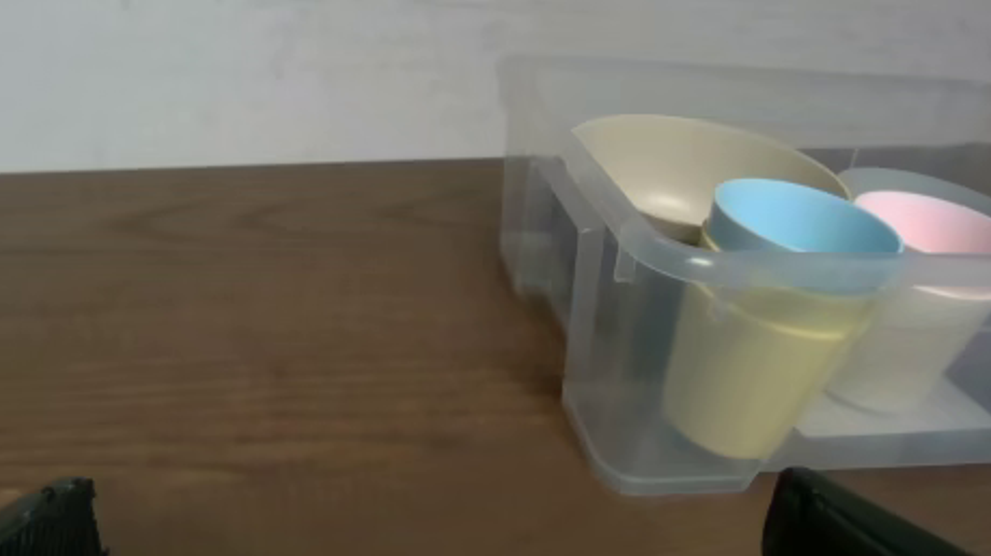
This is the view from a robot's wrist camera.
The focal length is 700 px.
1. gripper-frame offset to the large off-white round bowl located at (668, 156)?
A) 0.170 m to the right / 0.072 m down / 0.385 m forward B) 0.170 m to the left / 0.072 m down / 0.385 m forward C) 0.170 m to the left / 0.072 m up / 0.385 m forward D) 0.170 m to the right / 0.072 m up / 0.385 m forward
A)
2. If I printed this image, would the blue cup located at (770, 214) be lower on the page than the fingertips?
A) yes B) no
B)
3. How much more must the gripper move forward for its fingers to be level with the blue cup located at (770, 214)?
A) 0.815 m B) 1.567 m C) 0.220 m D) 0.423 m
C)
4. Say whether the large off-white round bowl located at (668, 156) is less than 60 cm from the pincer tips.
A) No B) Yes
B)
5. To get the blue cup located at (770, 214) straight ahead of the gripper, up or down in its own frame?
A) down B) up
A)
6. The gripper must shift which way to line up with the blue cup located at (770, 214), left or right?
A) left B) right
B)
